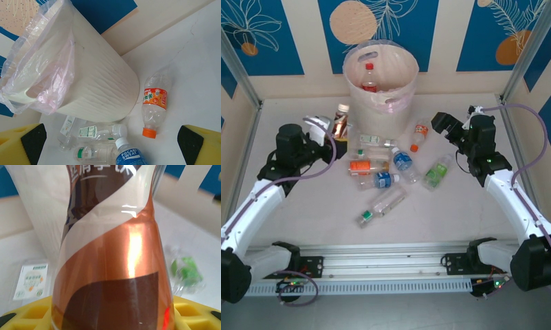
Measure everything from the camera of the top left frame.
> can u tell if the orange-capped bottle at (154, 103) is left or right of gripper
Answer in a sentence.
The lateral correction needed for the orange-capped bottle at (154, 103) is to the right.
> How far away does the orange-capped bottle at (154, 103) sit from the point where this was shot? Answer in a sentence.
The camera sees the orange-capped bottle at (154, 103) at a depth of 305 millimeters.
